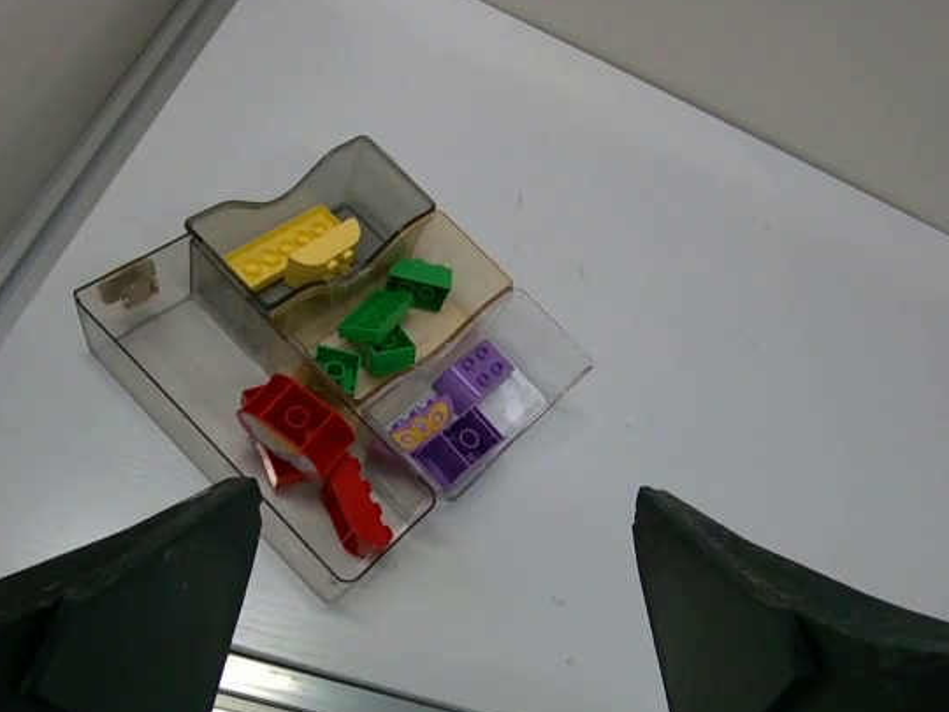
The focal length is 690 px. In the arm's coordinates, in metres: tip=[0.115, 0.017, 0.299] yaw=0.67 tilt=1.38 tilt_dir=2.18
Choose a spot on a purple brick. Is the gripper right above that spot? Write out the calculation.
Purple brick: at (480, 368)
Going straight down, the gripper lands at: (284, 675)
Gap right in the image ≈ 0.108 m
Gap up in the image ≈ 0.215 m
Image right, in the arm's axes = (cos(yaw), sin(yaw)) = (cos(0.67), sin(0.67)) = (0.784, 0.621)
Image up, in the arm's axes = (-sin(yaw), cos(yaw)) = (-0.621, 0.784)
Move = gap right × image right + gap up × image up = 0.108 × (0.784, 0.621) + 0.215 × (-0.621, 0.784) = (-0.049, 0.236) m
Target = tip + move = (0.115, 0.017) + (-0.049, 0.236) = (0.066, 0.253) m
Distance to move = √((-0.049)² + 0.236²) = 0.241 m
Lined up (within 0.02 m)? 0.241 ≥ 0.02, so no
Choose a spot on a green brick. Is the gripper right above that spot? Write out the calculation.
Green brick: at (413, 276)
Going straight down, the gripper lands at: (284, 675)
Gap right in the image ≈ 0.050 m
Gap up in the image ≈ 0.273 m
Image right, in the arm's axes = (cos(yaw), sin(yaw)) = (cos(0.67), sin(0.67)) = (0.784, 0.621)
Image up, in the arm's axes = (-sin(yaw), cos(yaw)) = (-0.621, 0.784)
Move = gap right × image right + gap up × image up = 0.050 × (0.784, 0.621) + 0.273 × (-0.621, 0.784) = (-0.130, 0.245) m
Target = tip + move = (0.115, 0.017) + (-0.130, 0.245) = (-0.015, 0.262) m
Distance to move = √((-0.130)² + 0.245²) = 0.277 m
Lined up (within 0.02 m)? 0.277 ≥ 0.02, so no
